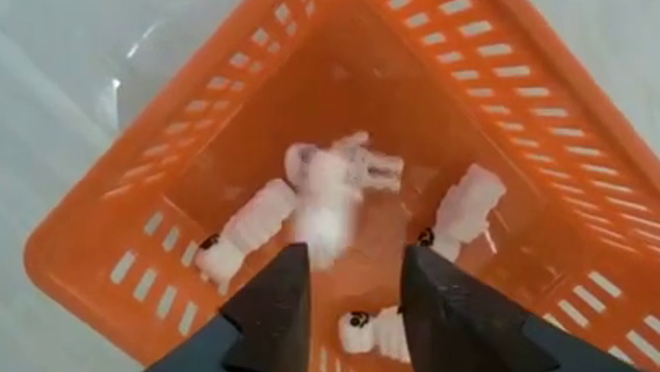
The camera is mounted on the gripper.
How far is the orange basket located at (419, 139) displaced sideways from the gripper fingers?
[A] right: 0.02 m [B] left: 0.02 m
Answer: [A] right: 0.02 m
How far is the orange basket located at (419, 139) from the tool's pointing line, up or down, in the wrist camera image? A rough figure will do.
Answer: Up: 0.01 m.
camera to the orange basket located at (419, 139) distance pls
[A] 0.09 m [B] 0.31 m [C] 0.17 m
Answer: [C] 0.17 m
